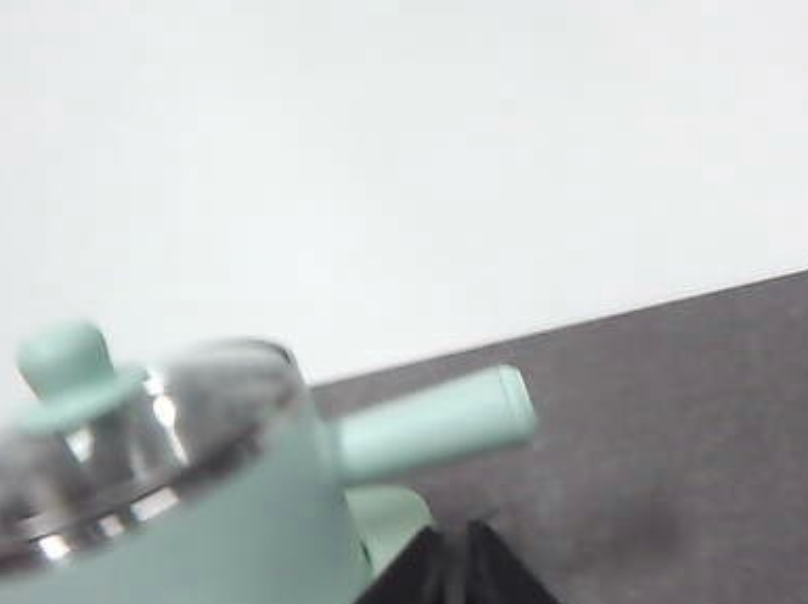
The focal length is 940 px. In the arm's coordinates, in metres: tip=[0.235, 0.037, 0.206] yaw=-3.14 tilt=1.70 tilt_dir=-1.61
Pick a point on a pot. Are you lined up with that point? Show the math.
Pot: at (126, 596)
Where the gripper would land, going straight down: below the image
Offset right in the image ≈ -0.130 m
Offset up in the image ≈ 0.162 m
Image right, in the arm's axes = (cos(yaw), sin(yaw)) = (cos(-3.14), sin(-3.14)) = (-1.000, -0.002)
Image up, in the arm's axes = (-sin(yaw), cos(yaw)) = (0.002, -1.000)
Move = offset right · image right + offset up · image up = -0.130 · (-1.000, -0.002) + 0.162 · (0.002, -1.000) = (0.130, -0.162) m
Goal = tip + move = (0.235, 0.037) + (0.130, -0.162) = (0.365, -0.125) m
Length of the move = √(0.130² + (-0.162)²) = 0.208 m
Lined up (within 0.02 m)? 0.208 ≥ 0.02, so no
